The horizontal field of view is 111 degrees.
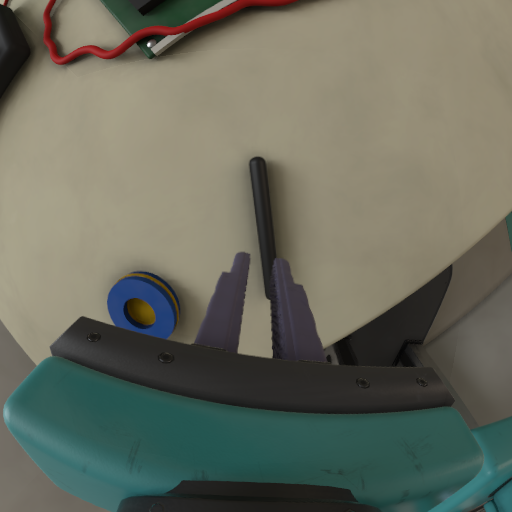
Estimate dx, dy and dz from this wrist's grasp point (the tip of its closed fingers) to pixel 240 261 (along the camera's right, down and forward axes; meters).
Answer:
(-0.014, -0.007, -0.026)

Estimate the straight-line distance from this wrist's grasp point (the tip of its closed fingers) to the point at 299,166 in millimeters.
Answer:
142

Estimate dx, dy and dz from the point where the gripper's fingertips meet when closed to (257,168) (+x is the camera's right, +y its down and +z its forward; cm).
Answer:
(-0.2, -10.2, 5.7)

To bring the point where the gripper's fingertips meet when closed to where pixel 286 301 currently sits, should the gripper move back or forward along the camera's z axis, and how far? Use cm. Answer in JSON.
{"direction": "back", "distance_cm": 7.0}

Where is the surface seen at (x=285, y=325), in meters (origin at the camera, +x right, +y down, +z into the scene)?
(0.013, 0.031, 0.116)

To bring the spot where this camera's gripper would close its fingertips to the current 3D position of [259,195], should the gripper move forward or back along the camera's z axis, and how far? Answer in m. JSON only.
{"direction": "forward", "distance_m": 0.066}

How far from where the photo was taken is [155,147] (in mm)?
279

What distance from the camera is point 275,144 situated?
0.276 m

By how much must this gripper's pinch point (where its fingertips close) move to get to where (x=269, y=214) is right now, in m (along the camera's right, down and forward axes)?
(0.011, -0.055, 0.075)

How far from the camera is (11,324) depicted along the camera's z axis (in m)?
0.384

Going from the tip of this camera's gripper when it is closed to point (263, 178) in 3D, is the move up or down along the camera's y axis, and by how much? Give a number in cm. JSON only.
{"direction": "up", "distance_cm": 9.2}

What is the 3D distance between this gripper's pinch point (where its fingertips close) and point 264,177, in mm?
112

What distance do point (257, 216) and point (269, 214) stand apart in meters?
0.013

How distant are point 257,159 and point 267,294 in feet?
0.509

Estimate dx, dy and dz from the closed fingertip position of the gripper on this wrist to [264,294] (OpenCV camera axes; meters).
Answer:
(0.007, 0.038, 0.126)

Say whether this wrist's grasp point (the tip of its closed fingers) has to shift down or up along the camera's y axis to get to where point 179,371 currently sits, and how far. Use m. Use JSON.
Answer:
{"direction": "down", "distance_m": 0.020}

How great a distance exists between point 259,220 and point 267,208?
16 millimetres

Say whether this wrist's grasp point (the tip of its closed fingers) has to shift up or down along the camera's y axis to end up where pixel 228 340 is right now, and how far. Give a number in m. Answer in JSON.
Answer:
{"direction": "down", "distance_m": 0.022}

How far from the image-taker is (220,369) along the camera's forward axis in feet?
0.223

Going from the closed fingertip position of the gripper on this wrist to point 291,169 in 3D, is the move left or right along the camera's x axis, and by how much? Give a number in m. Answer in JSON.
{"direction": "right", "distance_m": 0.036}
